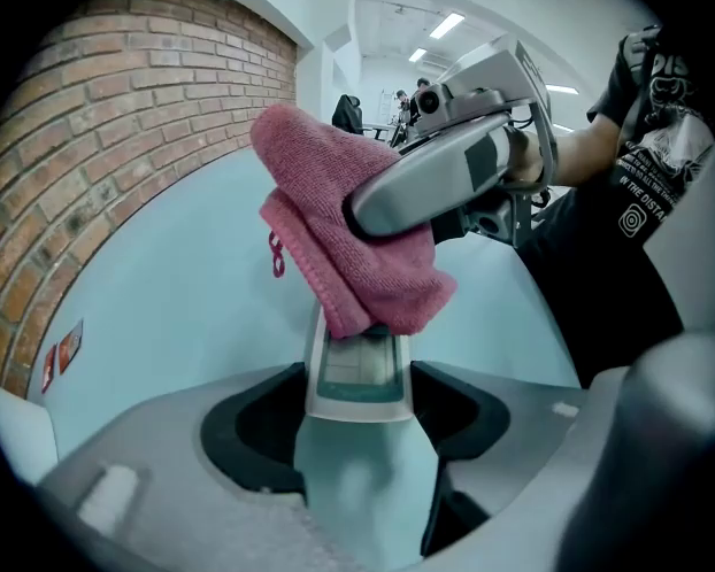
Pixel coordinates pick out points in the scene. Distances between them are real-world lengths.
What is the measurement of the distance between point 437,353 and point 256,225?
230mm

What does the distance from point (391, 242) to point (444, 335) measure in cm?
8.3

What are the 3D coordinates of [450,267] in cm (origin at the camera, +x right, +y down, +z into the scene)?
(9.8, -2.0, 17.0)

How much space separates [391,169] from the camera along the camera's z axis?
0.250ft

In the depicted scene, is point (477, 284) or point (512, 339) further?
point (477, 284)

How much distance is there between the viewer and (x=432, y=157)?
0.234ft

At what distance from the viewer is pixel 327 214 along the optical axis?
81 mm

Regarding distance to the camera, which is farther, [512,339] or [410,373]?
[512,339]

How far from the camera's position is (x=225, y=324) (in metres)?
0.11

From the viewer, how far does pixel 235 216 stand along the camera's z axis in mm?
199

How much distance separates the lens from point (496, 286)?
0.16m

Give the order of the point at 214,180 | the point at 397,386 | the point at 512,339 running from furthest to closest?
1. the point at 214,180
2. the point at 512,339
3. the point at 397,386

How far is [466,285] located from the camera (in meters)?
0.16

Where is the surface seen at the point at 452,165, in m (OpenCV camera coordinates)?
(0.050, -0.063, 0.074)

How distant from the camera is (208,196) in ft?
0.79

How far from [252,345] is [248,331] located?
11mm

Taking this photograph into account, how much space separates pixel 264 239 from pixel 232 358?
12.6 cm

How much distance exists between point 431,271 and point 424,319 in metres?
0.03

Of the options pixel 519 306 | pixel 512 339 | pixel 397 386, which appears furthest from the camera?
pixel 519 306

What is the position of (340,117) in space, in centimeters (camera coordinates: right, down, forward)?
(-20.5, -205.1, 158.8)

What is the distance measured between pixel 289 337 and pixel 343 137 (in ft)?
0.42

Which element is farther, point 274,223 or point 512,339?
point 512,339

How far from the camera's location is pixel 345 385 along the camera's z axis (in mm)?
65
